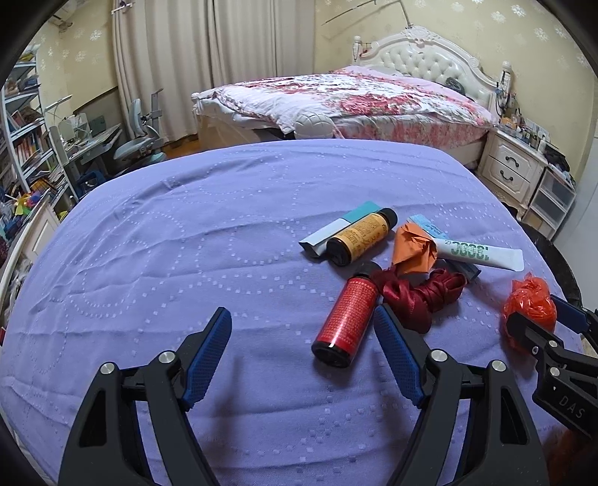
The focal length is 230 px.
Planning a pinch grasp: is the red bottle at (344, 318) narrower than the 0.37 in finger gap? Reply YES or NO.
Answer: NO
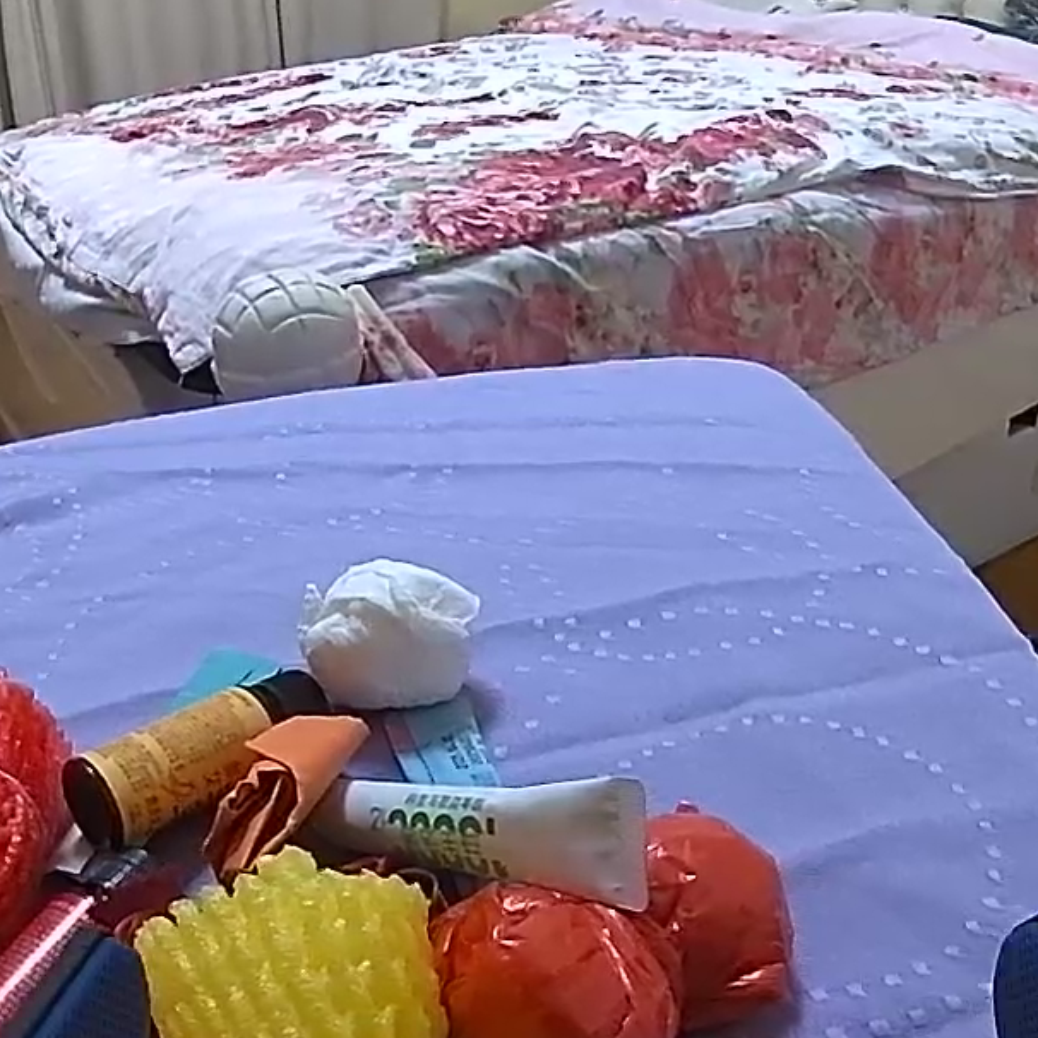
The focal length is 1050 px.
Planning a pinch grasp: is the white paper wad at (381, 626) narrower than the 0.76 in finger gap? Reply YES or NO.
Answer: NO
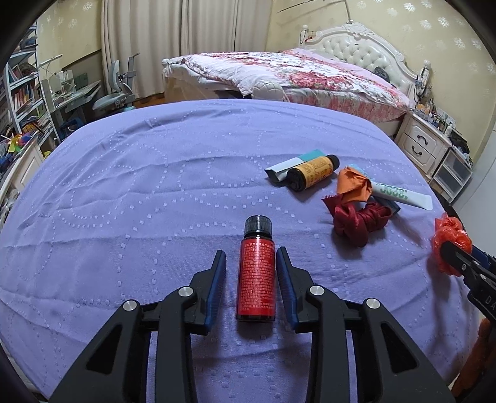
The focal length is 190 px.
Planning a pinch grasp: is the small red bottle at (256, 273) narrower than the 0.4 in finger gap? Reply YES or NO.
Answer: NO
